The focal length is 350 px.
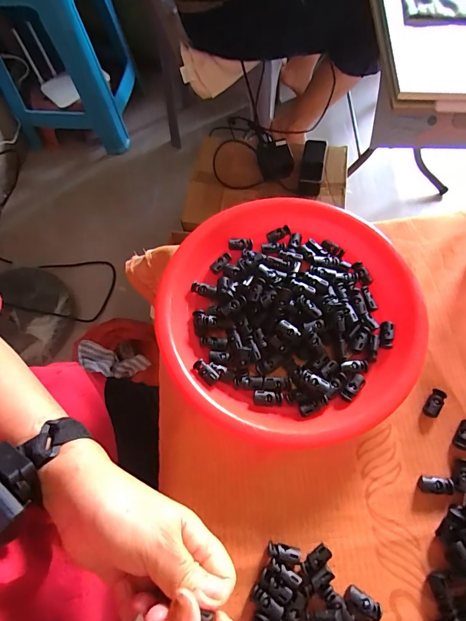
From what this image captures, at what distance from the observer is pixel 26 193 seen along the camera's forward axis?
3.826 ft

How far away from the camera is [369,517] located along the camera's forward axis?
0.31m

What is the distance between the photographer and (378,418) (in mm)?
306

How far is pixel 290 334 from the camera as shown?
0.34 meters

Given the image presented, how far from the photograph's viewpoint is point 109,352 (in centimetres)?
85.2

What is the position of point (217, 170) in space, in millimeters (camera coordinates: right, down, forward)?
(-42, -366, 918)

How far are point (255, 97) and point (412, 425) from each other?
93.1 cm

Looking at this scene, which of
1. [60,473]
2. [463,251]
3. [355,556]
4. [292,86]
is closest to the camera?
[60,473]

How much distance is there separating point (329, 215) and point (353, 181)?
82.5 cm

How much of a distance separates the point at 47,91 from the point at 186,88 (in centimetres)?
41.7

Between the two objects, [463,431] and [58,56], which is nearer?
[463,431]

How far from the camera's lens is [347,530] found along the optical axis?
0.995 feet

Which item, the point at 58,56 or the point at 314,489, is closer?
the point at 314,489

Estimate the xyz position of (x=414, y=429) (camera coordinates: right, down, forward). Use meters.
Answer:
(0.173, 0.114, 0.335)

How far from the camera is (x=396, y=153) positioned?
1.02m

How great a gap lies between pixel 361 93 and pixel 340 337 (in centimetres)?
120.4

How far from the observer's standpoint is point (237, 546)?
29.9 cm

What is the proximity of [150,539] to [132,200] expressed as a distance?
118.5 cm

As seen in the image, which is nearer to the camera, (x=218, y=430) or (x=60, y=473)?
(x=60, y=473)

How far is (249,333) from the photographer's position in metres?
0.35

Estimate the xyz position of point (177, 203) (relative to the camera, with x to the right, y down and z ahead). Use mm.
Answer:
(-192, -371, 1222)

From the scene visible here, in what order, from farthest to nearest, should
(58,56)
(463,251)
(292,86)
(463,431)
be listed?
(292,86)
(58,56)
(463,251)
(463,431)

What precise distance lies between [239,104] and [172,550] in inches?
47.56
